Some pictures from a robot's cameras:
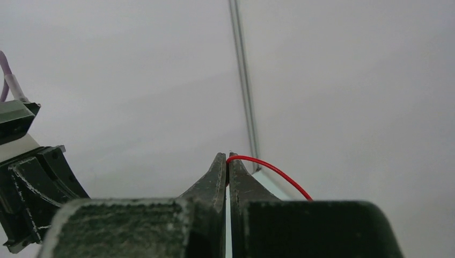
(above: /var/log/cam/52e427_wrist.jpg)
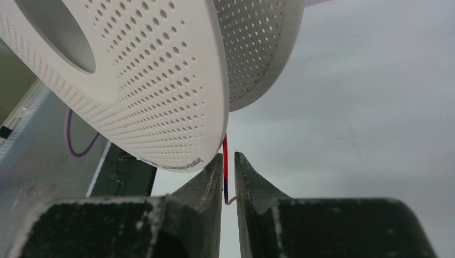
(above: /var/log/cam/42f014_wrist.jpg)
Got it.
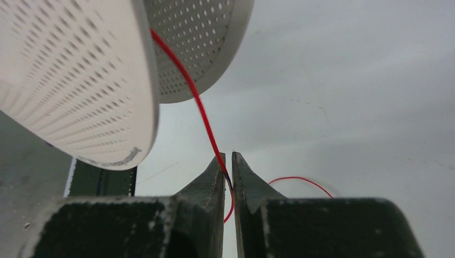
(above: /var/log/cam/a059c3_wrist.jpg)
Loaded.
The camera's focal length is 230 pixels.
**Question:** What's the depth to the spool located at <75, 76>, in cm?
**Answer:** 6.9 cm

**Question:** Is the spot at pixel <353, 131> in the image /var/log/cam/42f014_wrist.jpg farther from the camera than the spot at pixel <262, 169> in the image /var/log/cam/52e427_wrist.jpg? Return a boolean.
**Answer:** False

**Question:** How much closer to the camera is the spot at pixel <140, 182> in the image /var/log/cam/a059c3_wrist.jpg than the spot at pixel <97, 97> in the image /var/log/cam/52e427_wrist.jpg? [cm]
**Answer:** 33.9 cm

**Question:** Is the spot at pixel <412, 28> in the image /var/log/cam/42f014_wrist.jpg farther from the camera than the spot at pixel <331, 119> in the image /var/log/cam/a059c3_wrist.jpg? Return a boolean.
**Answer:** True

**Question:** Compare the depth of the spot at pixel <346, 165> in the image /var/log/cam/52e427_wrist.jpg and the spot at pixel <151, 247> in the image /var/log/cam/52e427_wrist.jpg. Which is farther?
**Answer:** The spot at pixel <346, 165> in the image /var/log/cam/52e427_wrist.jpg

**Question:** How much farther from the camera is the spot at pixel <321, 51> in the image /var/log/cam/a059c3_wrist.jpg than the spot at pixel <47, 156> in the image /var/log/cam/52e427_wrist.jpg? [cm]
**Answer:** 14.3 cm

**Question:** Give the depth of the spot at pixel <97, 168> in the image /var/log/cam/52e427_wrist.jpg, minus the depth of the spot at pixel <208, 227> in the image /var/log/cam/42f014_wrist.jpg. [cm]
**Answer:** 71.7 cm

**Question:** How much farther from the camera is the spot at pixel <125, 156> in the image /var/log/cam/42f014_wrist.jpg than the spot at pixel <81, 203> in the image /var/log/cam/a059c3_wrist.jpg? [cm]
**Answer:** 38.7 cm

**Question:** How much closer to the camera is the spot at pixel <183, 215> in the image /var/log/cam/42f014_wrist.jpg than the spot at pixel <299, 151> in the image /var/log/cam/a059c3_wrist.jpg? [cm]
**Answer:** 28.7 cm

